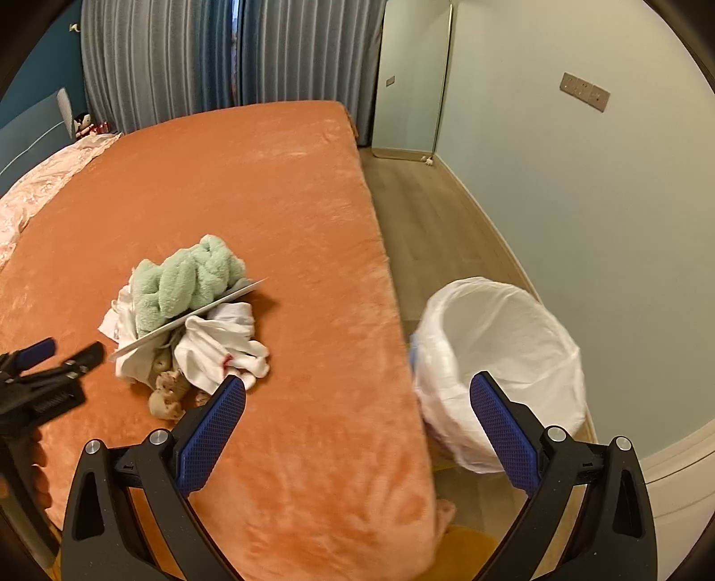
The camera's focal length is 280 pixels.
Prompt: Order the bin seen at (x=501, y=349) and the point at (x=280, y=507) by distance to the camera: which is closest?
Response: The point at (x=280, y=507).

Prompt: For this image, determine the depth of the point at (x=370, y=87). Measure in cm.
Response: Approx. 149.9 centimetres.

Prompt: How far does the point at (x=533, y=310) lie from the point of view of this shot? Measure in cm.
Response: Approx. 36.5 centimetres.

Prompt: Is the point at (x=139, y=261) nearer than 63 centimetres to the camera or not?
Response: Yes.

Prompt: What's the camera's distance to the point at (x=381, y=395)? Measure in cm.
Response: Approx. 29.3 centimetres.

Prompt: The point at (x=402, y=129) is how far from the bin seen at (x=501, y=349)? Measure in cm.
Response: Approx. 190.3 centimetres.

